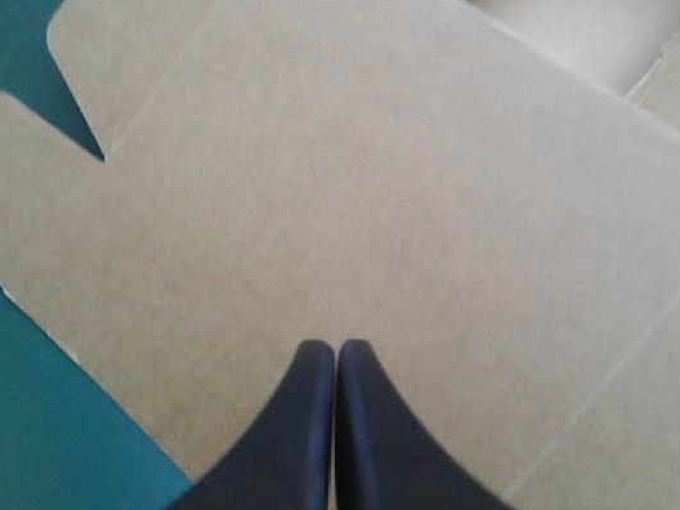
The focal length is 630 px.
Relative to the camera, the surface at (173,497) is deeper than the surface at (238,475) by 248 millimetres.
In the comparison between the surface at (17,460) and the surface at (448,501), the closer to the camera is the surface at (448,501).
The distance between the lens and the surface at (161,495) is 324 millimetres.
